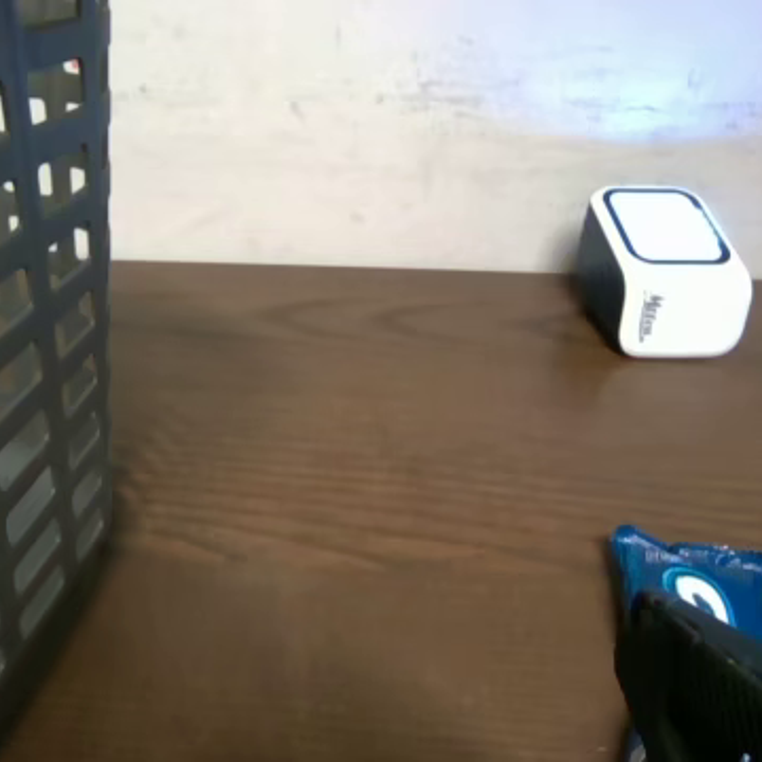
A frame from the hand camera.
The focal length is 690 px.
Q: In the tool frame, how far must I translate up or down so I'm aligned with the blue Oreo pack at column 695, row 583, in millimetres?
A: down 123
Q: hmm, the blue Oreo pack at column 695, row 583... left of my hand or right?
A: right
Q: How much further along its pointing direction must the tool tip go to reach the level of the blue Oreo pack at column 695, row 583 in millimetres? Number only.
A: 142
